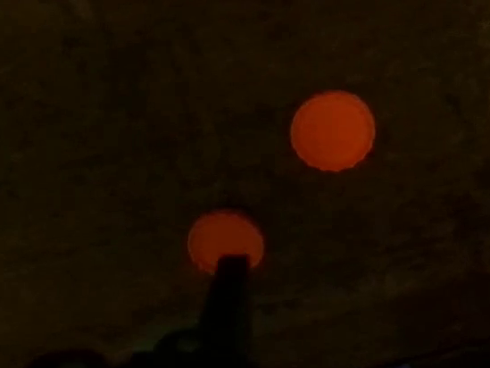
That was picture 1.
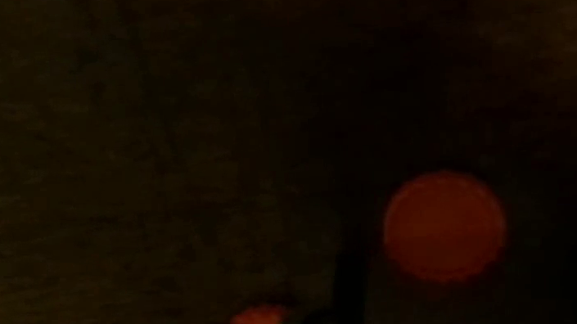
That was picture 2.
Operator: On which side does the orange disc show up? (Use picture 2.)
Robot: right
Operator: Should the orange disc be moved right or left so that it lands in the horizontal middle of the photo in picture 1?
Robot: left
